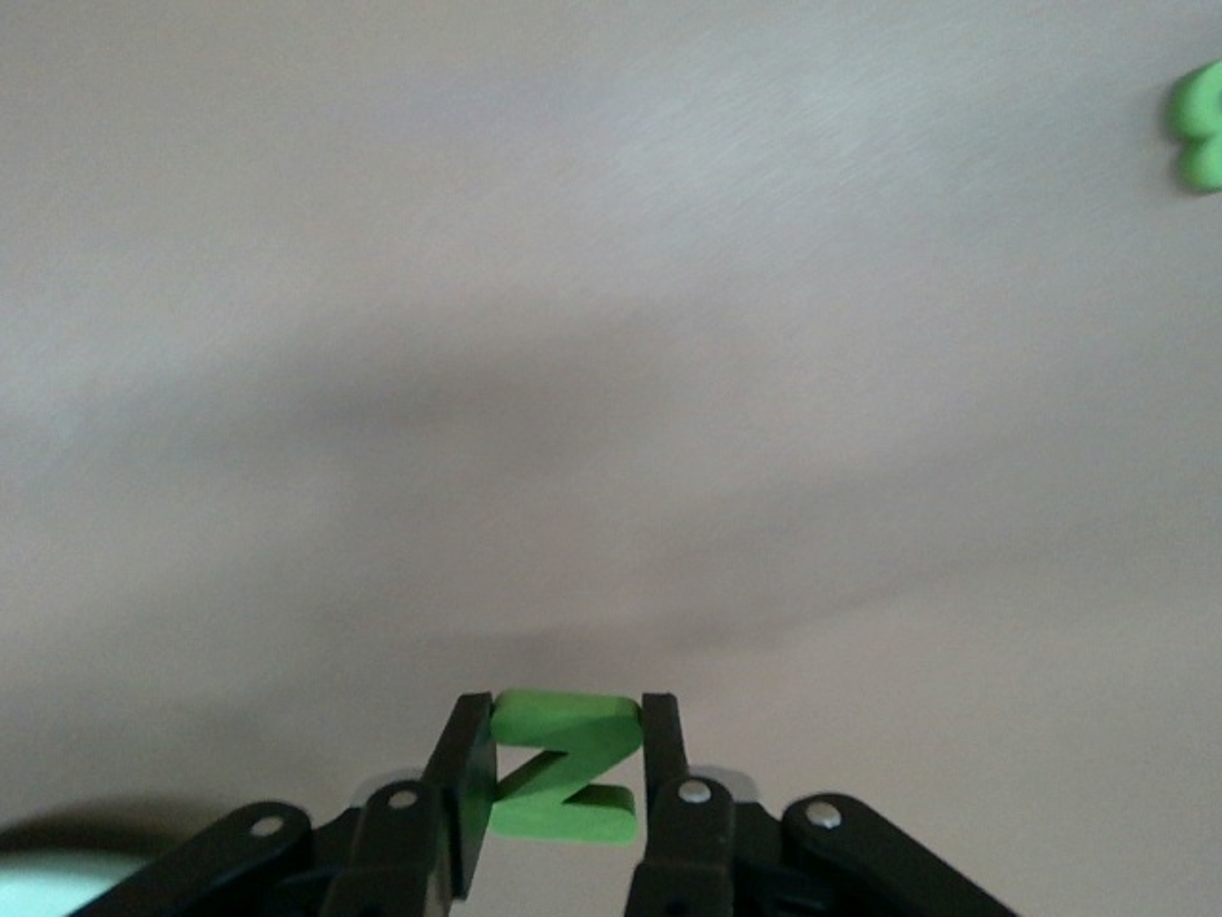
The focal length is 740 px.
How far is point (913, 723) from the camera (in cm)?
23.0
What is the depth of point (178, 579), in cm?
21.4
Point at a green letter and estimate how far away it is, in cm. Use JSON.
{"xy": [556, 768], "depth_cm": 14.5}
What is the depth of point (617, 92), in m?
0.184
